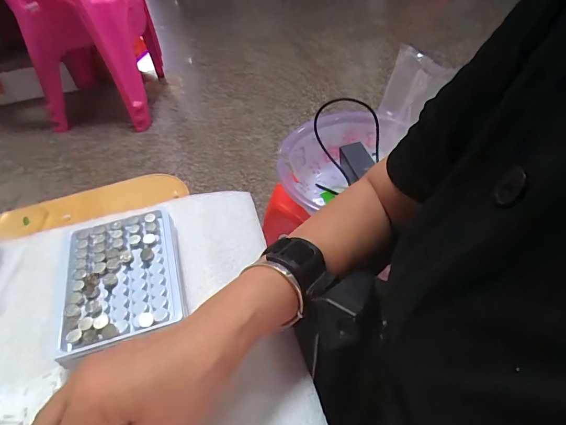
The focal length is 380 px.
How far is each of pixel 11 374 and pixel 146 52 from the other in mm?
2473

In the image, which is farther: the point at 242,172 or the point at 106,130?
the point at 106,130

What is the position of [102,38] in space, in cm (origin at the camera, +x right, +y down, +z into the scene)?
(-71.4, -68.7, 149.0)

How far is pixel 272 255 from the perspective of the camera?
11.18 inches

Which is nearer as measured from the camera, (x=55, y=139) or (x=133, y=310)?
(x=133, y=310)

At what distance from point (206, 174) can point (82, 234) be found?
1.30 metres

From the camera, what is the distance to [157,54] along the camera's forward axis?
2.46 metres

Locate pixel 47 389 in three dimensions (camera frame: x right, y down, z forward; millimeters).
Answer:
(-174, 131, 279)

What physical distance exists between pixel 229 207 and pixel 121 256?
0.401 feet

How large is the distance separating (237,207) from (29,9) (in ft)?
6.17

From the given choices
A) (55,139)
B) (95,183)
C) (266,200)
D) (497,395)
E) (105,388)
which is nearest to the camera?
(105,388)

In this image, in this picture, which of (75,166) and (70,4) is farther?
(75,166)

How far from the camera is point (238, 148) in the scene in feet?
5.64

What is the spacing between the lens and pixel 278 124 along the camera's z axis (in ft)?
5.98

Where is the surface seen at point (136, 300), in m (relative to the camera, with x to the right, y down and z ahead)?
(-0.120, 0.072, 0.309)

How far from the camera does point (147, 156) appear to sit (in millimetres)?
1765

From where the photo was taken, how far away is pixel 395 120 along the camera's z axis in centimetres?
72.3

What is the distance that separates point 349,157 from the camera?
0.82 meters

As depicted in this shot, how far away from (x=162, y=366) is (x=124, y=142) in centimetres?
178.1

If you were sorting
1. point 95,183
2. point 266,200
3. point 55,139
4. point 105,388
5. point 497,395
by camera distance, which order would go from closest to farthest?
point 105,388 < point 497,395 < point 266,200 < point 95,183 < point 55,139

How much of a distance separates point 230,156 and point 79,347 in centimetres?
146.5

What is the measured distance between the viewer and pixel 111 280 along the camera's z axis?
0.32m

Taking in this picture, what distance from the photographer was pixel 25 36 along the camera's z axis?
1.85 m
